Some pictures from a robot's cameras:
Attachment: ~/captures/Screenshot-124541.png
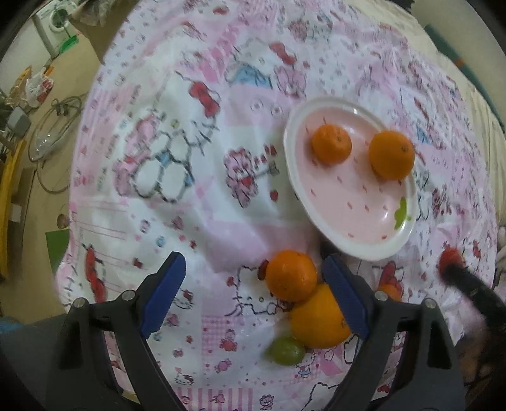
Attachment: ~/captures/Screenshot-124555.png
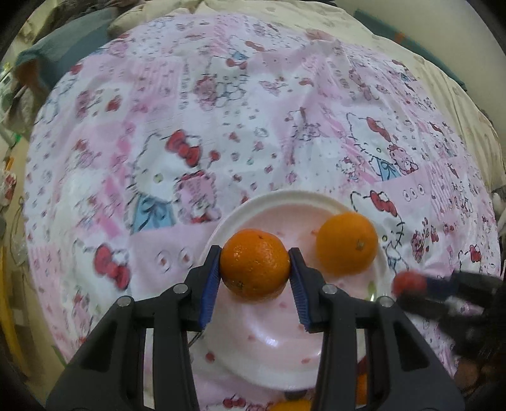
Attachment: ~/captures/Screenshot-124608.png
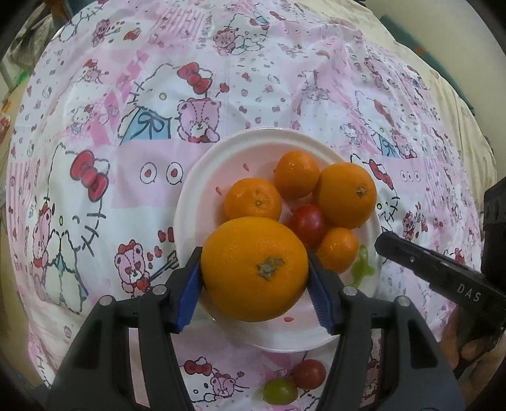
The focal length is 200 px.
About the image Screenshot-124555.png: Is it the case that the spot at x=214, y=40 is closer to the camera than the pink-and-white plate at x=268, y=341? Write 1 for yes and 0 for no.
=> 0
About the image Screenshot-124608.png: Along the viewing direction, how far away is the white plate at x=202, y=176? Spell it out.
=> fifteen centimetres
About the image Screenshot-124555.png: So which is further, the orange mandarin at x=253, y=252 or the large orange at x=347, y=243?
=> the large orange
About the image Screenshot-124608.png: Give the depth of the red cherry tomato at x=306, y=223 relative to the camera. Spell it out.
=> sixteen centimetres
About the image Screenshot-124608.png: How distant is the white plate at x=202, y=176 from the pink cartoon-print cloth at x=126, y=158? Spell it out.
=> seven centimetres
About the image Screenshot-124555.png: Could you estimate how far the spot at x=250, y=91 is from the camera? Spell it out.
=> twenty-seven centimetres
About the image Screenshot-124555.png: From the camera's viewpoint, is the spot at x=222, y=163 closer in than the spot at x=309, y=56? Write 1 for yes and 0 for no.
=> 1
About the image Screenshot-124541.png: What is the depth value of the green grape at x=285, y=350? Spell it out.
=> thirteen centimetres
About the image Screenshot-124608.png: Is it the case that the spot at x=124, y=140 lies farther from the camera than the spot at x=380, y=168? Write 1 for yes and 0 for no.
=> 0
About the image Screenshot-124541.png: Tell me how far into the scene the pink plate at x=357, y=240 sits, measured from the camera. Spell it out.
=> seventeen centimetres
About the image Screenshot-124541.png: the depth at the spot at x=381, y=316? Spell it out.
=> five centimetres
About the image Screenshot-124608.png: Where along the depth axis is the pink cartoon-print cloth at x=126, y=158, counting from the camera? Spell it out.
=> fourteen centimetres
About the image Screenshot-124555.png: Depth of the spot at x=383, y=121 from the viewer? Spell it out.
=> twenty-nine centimetres
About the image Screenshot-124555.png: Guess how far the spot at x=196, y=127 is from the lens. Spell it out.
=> twenty-three centimetres
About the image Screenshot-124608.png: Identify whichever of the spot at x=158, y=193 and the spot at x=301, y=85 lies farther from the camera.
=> the spot at x=301, y=85
